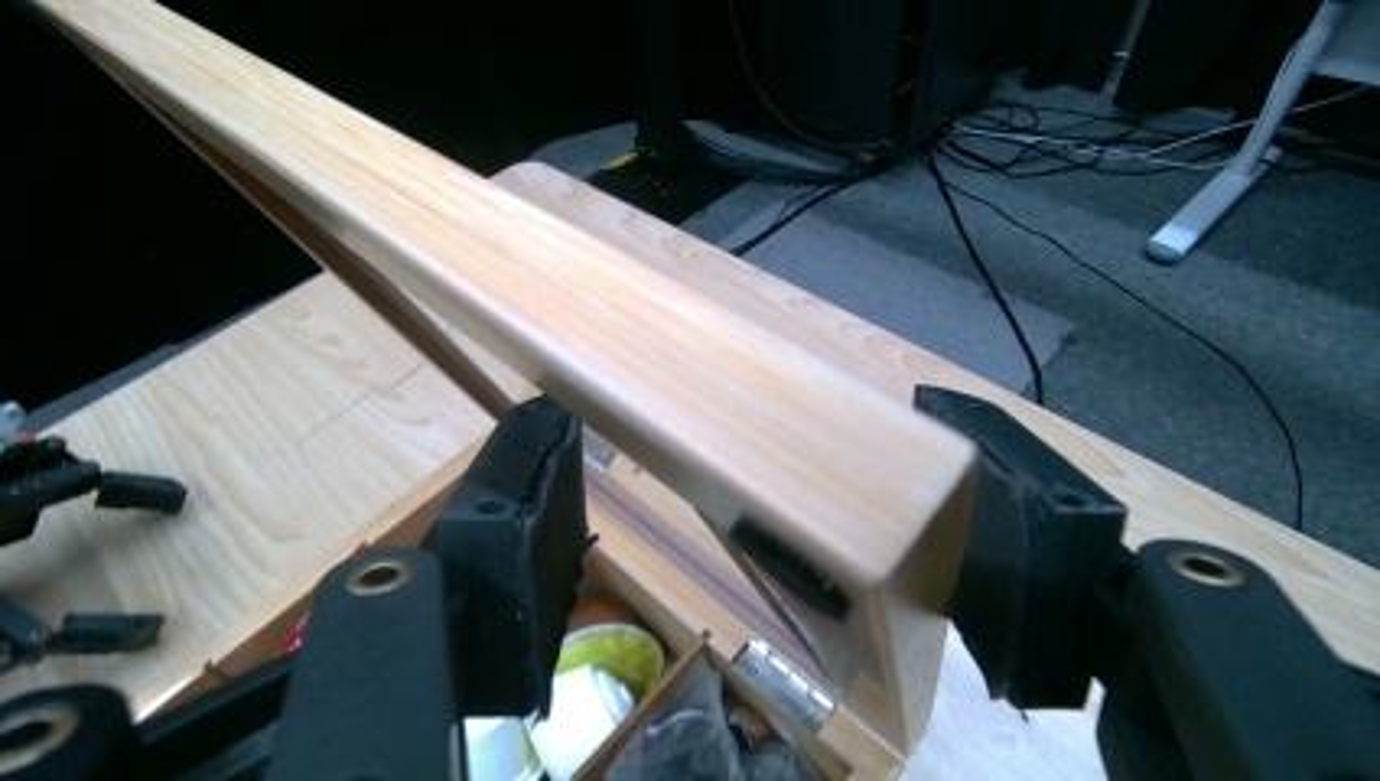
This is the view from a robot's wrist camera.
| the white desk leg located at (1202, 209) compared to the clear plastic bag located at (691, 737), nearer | the clear plastic bag |
